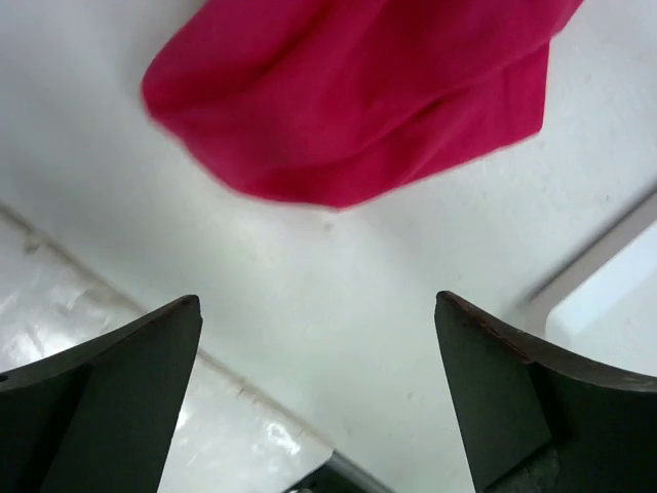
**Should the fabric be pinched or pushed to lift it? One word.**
Pinched

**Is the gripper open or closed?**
The gripper is open.

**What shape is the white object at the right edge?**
The part in view has straight edges and a rounded corner.

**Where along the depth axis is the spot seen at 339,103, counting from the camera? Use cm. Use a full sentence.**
The distance from the camera to the spot seen at 339,103 is 17.7 cm.

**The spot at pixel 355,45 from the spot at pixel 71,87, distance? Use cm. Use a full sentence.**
The estimated distance from the spot at pixel 71,87 to the spot at pixel 355,45 is 13.2 cm.

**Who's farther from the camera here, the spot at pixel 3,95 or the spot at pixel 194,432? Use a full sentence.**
As for the spot at pixel 3,95 and the spot at pixel 194,432, the farther away is the spot at pixel 194,432.

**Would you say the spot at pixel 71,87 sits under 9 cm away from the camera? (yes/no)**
no

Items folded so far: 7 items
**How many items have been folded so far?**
So far, 7 items have been folded.

